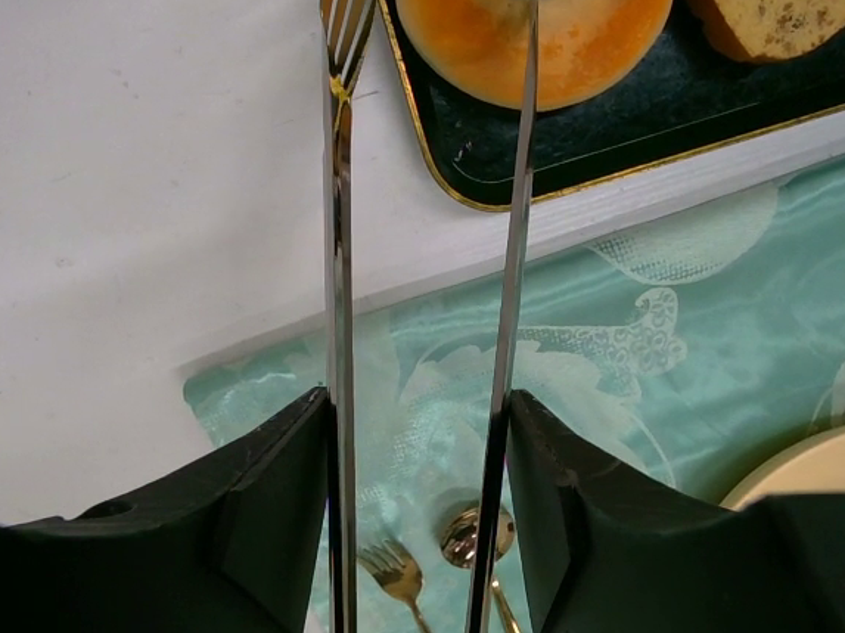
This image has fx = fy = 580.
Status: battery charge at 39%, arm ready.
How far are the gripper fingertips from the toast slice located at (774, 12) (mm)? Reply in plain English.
The fingertips are 197 mm from the toast slice located at (774, 12).
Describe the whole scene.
A gripper with black jaws holds two long metal arms, like tongs, over a white surface and a patterned teal cloth. A dark tray with a gold edge holds a round orange-brown item and a piece that looks like bread. A fork, a spoon and part of a cream-coloured round dish are near the bottom.
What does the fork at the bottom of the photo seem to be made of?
It seems to be made of shiny metal.
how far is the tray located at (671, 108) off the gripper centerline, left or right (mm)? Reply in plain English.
Around 105 mm to the right.
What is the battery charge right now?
The battery charge is 39%.
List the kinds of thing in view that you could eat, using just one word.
Bread
